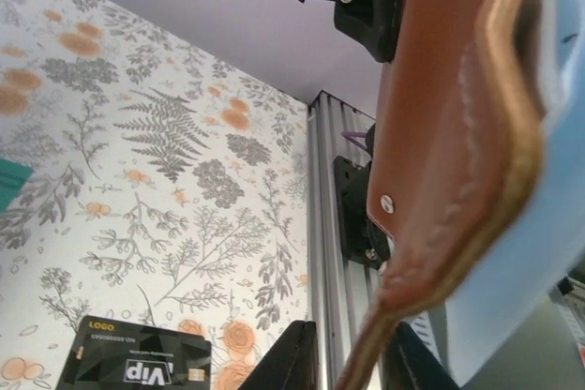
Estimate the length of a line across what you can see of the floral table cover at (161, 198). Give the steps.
Physical size ≈ 28.7 cm
Edge pixels: (16, 198), (305, 198)
Size in the image = 305 - 16 = 289 px
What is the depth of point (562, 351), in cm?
61.3
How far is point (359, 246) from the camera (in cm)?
49.2
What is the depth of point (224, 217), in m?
0.414
